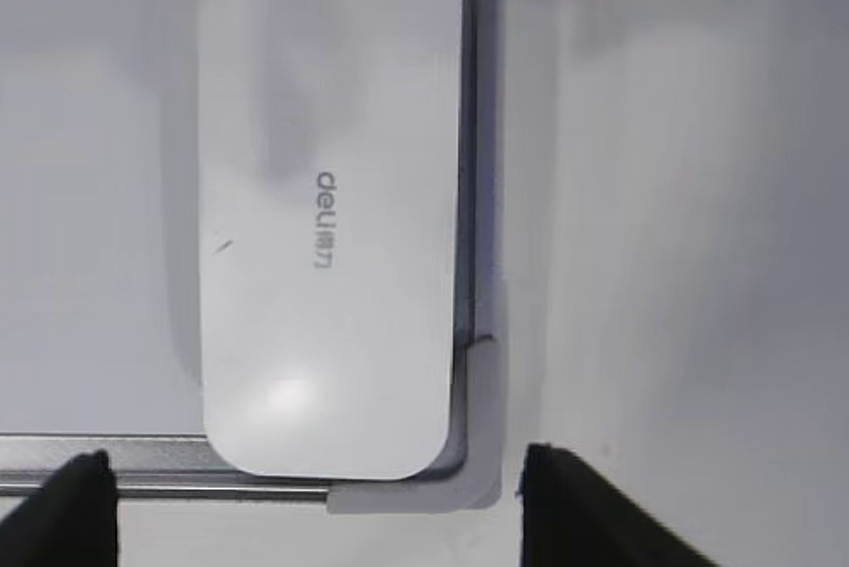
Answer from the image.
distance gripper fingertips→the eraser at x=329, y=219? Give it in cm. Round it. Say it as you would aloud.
nine centimetres

